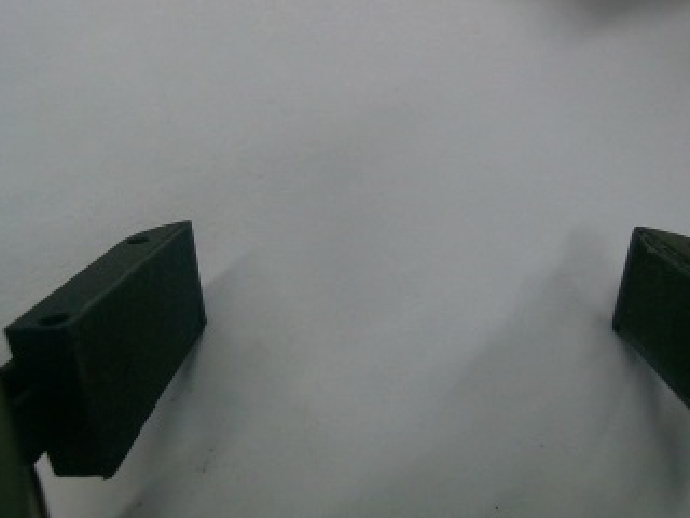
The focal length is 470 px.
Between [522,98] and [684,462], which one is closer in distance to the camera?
[684,462]

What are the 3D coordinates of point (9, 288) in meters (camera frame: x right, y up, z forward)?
(-0.073, -0.006, 0.108)

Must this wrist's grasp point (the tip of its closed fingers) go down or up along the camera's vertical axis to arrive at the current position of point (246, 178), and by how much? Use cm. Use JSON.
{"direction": "up", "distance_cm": 2.2}

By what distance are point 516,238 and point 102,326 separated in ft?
0.282

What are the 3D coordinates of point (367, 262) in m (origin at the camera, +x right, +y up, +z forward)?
(0.005, -0.001, 0.107)

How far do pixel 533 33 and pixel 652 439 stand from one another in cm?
11.9

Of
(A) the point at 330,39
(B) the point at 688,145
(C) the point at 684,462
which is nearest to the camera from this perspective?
(C) the point at 684,462

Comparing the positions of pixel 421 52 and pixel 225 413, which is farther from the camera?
pixel 421 52

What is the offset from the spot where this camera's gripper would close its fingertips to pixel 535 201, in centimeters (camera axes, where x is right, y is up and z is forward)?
(2.9, 1.6, 0.2)

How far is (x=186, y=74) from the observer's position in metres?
0.136

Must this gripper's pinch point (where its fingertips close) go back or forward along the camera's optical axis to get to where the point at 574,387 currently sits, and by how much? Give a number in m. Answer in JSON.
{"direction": "back", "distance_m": 0.019}

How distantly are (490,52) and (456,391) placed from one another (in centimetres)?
10.1

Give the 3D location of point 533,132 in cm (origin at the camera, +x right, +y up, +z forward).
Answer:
(5.1, 3.4, 12.3)

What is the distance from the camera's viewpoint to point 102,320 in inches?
2.52

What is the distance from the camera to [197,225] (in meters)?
0.113

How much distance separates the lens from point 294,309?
0.335ft

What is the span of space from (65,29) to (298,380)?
5.12 inches

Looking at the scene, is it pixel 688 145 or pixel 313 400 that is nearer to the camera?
pixel 313 400

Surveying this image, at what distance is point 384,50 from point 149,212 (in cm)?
8.1

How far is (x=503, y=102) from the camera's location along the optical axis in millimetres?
128

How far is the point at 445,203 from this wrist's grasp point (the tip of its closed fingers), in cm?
1.7

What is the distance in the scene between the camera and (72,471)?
2.55 inches

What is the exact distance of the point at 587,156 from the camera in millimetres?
118

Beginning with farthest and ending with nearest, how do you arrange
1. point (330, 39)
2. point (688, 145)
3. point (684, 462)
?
1. point (330, 39)
2. point (688, 145)
3. point (684, 462)

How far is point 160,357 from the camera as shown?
0.078 m

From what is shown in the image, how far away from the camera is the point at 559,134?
0.401 ft

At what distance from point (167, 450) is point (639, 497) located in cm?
8.8
